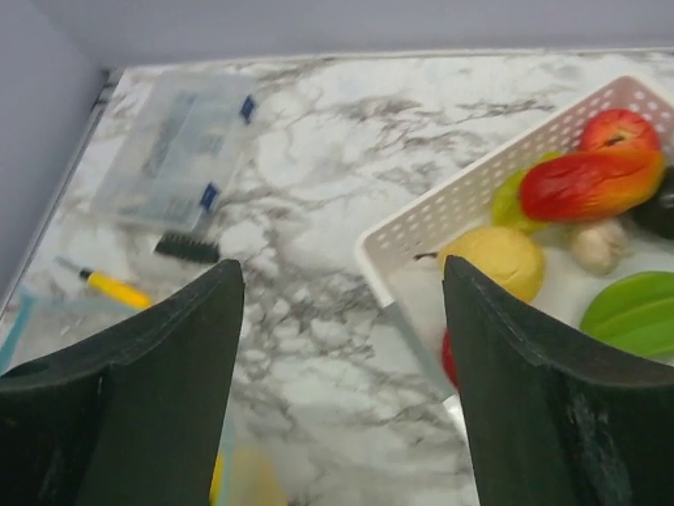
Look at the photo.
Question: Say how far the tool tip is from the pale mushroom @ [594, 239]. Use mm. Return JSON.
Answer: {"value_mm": 331}

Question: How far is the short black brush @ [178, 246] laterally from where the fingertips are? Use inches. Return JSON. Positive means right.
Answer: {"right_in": -7.5}

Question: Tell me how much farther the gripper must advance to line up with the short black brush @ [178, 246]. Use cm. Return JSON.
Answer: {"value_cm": 24.2}

